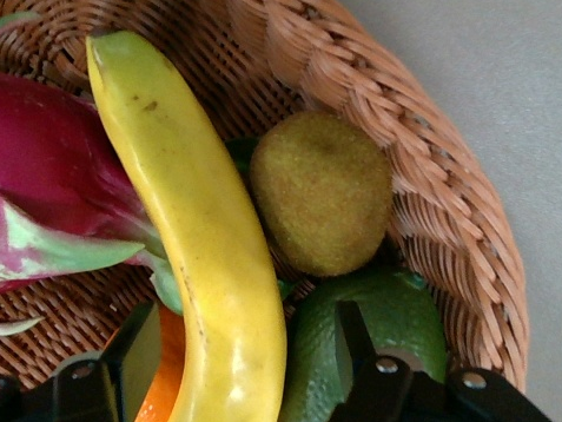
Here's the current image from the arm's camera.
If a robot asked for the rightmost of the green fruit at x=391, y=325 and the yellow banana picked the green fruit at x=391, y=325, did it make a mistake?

no

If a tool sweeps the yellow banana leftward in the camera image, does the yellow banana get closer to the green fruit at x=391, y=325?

no

